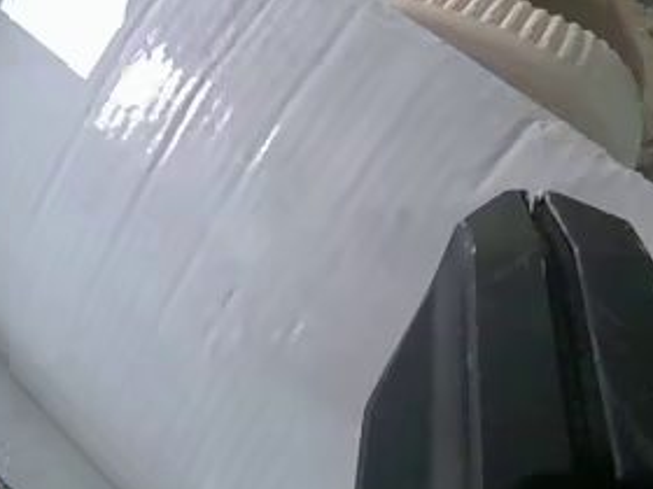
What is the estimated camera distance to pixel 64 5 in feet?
0.721

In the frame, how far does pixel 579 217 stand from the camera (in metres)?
0.078

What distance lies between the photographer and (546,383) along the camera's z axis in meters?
0.061

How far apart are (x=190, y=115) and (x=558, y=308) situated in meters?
0.141

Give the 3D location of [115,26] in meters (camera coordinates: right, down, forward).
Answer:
(-0.047, -0.049, 0.211)

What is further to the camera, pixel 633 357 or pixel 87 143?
pixel 87 143

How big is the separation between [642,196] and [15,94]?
0.490 feet

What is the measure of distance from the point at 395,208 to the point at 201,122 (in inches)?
1.91

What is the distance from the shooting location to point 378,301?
175 mm

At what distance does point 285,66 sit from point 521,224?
117 millimetres

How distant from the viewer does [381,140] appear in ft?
0.581

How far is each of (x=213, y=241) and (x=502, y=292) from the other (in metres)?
0.129

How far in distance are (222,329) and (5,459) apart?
5.1 cm

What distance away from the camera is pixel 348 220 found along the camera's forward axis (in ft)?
0.586

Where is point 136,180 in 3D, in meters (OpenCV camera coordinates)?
(-0.040, -0.014, 0.205)

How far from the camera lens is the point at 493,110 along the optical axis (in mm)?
168

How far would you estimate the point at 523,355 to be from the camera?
63 millimetres

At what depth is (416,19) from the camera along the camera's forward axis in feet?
0.635

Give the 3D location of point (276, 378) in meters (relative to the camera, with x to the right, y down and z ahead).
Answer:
(-0.009, 0.026, 0.186)
